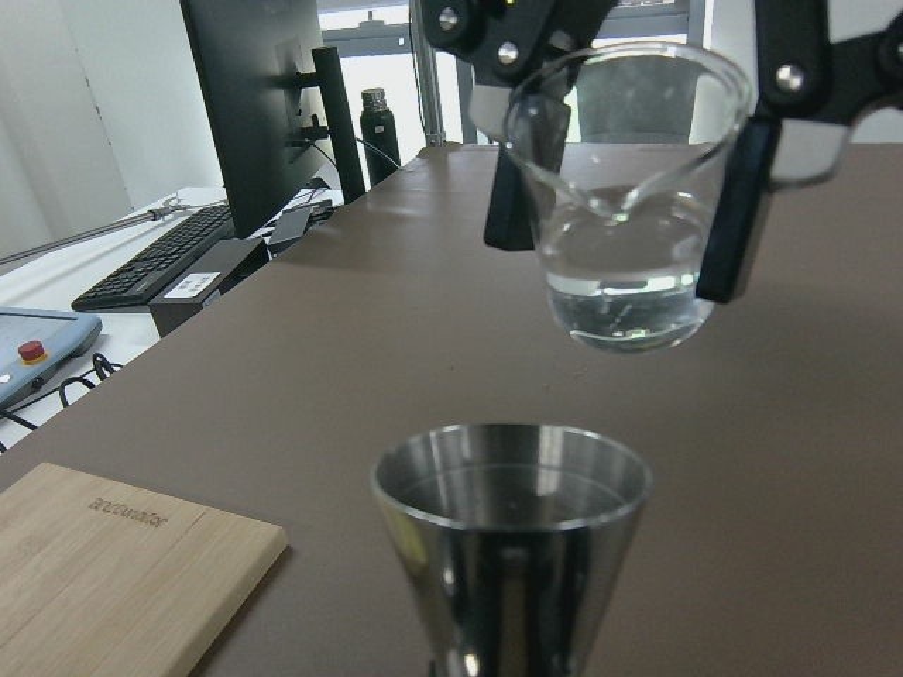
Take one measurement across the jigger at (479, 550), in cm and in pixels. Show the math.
Real span ≈ 3.6 cm
Opposite edges: (397, 550), (625, 550)
Span in the image = 625 − 397 = 228 px
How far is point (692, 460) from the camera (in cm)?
48.0
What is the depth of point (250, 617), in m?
0.402
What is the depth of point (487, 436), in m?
0.129
